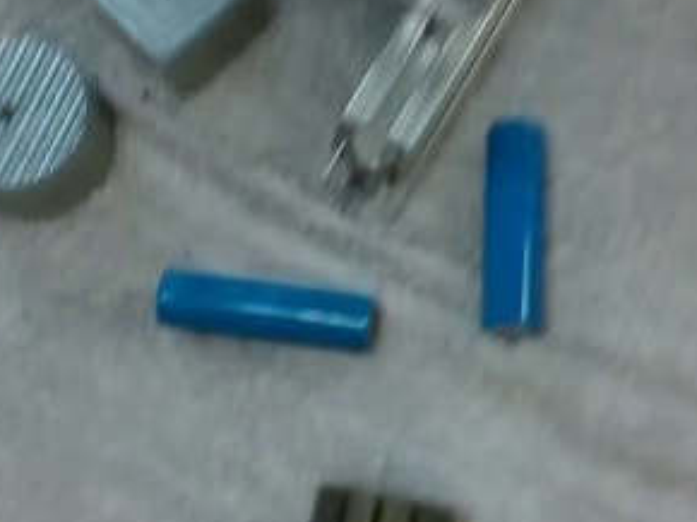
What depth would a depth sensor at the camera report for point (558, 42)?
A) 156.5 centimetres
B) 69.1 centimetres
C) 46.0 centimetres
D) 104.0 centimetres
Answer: C
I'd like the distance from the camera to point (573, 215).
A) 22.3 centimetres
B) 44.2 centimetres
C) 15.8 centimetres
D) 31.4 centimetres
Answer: B
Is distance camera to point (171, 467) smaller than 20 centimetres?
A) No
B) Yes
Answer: A
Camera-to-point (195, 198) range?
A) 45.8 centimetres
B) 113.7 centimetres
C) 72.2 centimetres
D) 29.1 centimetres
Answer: A
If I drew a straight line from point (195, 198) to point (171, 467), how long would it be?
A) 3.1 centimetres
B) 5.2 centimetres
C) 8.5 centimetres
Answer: C
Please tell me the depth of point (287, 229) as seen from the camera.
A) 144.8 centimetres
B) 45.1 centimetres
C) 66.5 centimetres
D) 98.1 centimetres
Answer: B
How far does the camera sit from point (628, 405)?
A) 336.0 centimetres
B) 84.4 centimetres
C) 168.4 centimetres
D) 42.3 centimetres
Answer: D
